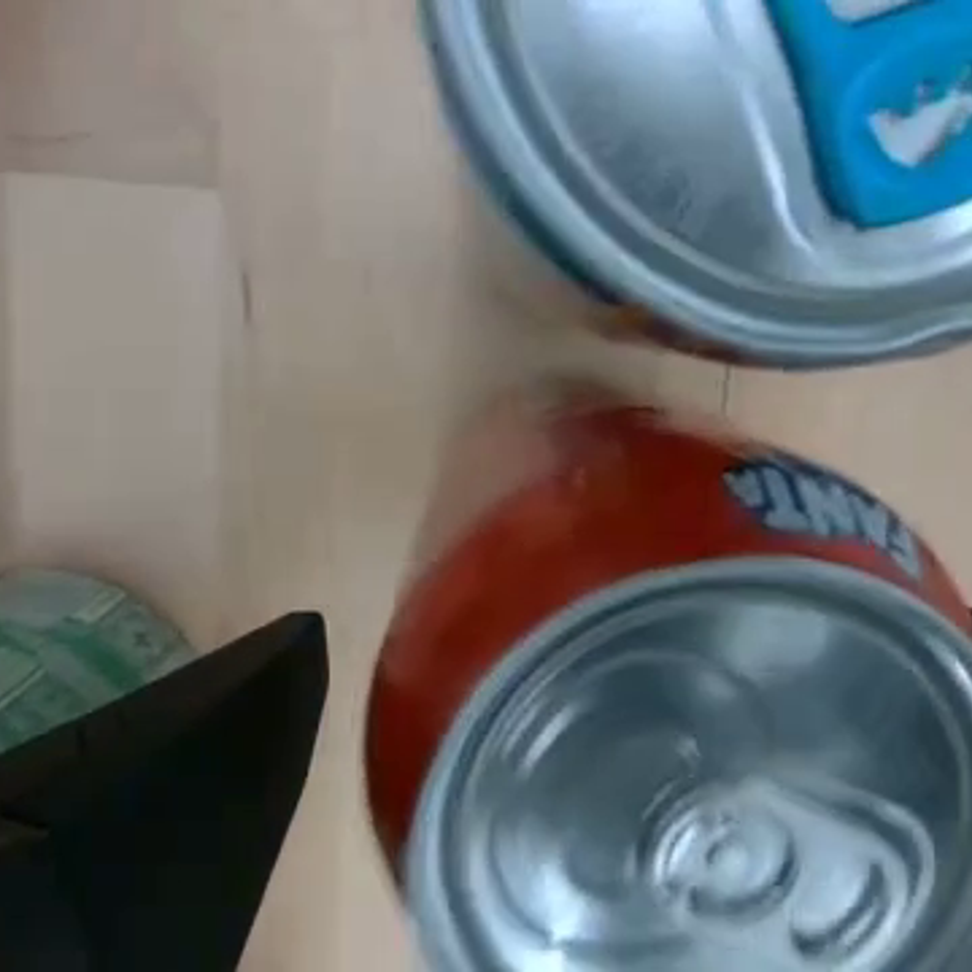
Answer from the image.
If you average the pixel positions of the blue-tabbed can at x=865, y=163 and the orange-red can at x=703, y=730, is the result to the left or right of the orange-red can at x=703, y=730?
=> right
Sweeping your eyes right to left across the picture, which one do you see second, the orange-red can at x=703, y=730 or the blue-tabbed can at x=865, y=163?
=> the orange-red can
Once the picture is rotated 180 degrees, which would have the smaller top-origin y pixel value, the orange-red can at x=703, y=730 or the blue-tabbed can at x=865, y=163?
=> the orange-red can
